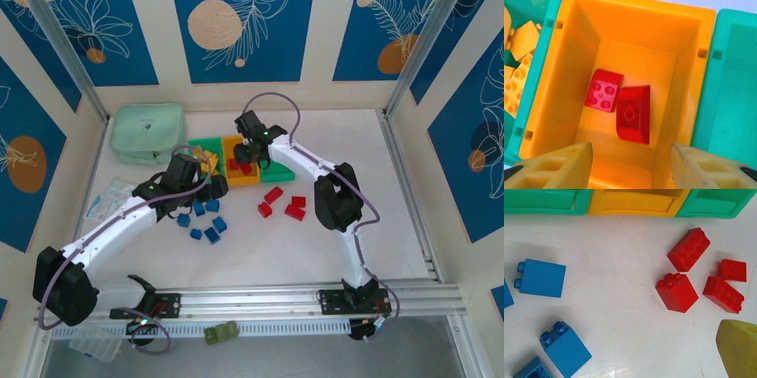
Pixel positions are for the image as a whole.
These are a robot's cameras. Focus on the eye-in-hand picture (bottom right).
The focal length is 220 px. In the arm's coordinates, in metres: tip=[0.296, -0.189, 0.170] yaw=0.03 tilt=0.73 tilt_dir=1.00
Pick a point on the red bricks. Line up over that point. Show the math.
Red bricks: at (677, 292)
Where the gripper would land: (543, 302)
Error right in the picture ≈ 0.155 m
Error up in the picture ≈ 0.007 m
Picture right, in the arm's axes = (cos(yaw), sin(yaw)) = (cos(0.03), sin(0.03)) = (1.000, 0.030)
Picture up, in the arm's axes = (-sin(yaw), cos(yaw)) = (-0.030, 1.000)
Move = error right × picture right + error up × picture up = 0.155 × (1.000, 0.030) + 0.007 × (-0.030, 1.000) = (0.155, 0.012) m
Goal = tip + move = (0.296, -0.189) + (0.155, 0.012) = (0.451, -0.177) m
Length of the move = √(0.155² + 0.012²) = 0.155 m
Lined up before moving (within 0.02 m)? 0.155 ≥ 0.02, so no
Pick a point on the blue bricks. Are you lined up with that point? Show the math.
Blue bricks: at (540, 278)
Where the gripper would land: (543, 302)
Error right in the picture ≈ -0.009 m
Error up in the picture ≈ 0.025 m
Picture right, in the arm's axes = (cos(yaw), sin(yaw)) = (cos(0.03), sin(0.03)) = (1.000, 0.030)
Picture up, in the arm's axes = (-sin(yaw), cos(yaw)) = (-0.030, 1.000)
Move = error right × picture right + error up × picture up = -0.009 × (1.000, 0.030) + 0.025 × (-0.030, 1.000) = (-0.010, 0.025) m
Goal = tip + move = (0.296, -0.189) + (-0.010, 0.025) = (0.286, -0.164) m
Length of the move = √((-0.010)² + 0.025²) = 0.027 m
Lined up (within 0.02 m)? 0.027 ≥ 0.02, so no
